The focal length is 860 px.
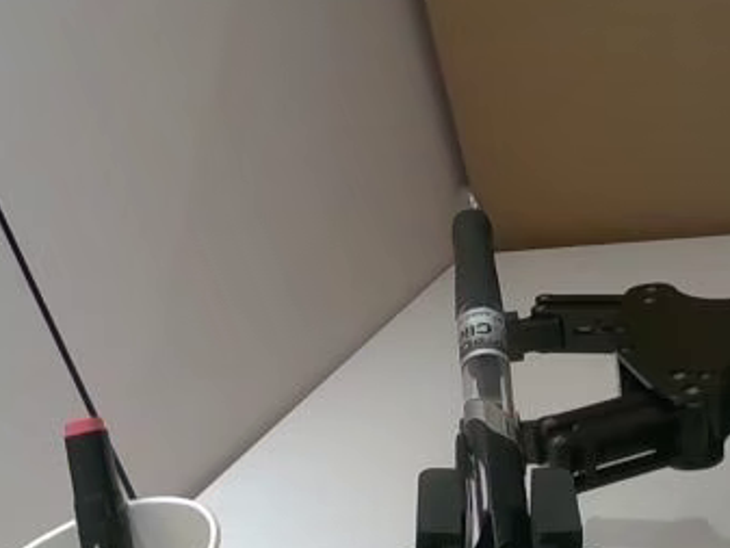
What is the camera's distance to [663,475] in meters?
0.432

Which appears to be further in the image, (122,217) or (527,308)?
(527,308)

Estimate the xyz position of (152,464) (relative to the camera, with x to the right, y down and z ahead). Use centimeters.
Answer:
(-12.8, 11.7, 53.2)

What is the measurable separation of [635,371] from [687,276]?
0.438 metres

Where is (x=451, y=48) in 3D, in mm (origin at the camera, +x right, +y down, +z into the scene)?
(81, -207, 791)

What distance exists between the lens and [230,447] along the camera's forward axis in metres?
0.586

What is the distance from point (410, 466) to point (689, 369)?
0.909ft

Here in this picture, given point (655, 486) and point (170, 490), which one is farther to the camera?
point (170, 490)

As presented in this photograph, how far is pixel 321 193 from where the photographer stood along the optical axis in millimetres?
681

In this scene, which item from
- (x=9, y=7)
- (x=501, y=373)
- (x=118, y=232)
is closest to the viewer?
(x=501, y=373)

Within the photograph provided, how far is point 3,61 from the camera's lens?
468 mm

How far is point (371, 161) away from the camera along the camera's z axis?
2.426 ft

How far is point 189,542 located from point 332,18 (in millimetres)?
496

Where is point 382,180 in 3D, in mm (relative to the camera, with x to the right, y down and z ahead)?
(17, -80, 751)

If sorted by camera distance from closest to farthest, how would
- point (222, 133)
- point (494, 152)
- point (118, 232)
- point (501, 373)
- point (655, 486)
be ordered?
point (501, 373), point (655, 486), point (118, 232), point (222, 133), point (494, 152)

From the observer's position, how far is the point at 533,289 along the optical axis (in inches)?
28.53

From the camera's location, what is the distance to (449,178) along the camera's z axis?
2.790ft

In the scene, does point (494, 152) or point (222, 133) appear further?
point (494, 152)

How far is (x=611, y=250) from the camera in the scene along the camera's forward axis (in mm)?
767

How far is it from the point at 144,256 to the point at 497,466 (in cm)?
40.1

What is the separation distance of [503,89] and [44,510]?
520mm

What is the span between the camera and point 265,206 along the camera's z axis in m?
0.626
